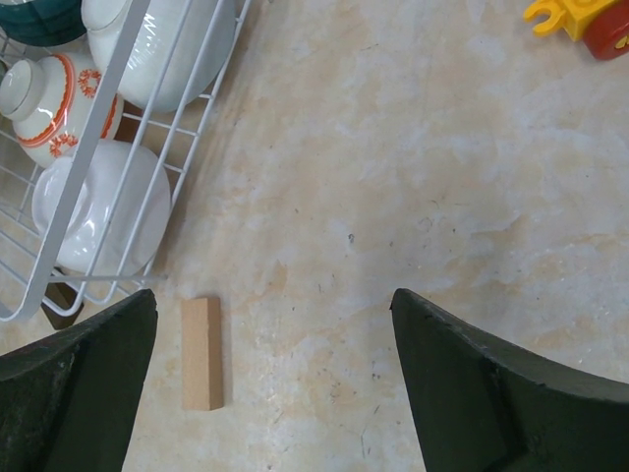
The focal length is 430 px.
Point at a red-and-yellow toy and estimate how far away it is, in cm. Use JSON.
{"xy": [613, 24], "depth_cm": 19.3}
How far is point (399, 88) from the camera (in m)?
0.267
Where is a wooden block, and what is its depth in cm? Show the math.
Pixel: (202, 376)
Edge pixels: (202, 298), (202, 410)
Size in the image = 410 − 298 = 112 px
Physical size ≈ 7.5 cm
Depth = focal length × physical size / size in the image = 430 × 7.5 / 112 = 28.8 cm
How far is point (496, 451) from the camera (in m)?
0.078
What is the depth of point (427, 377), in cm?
11.5
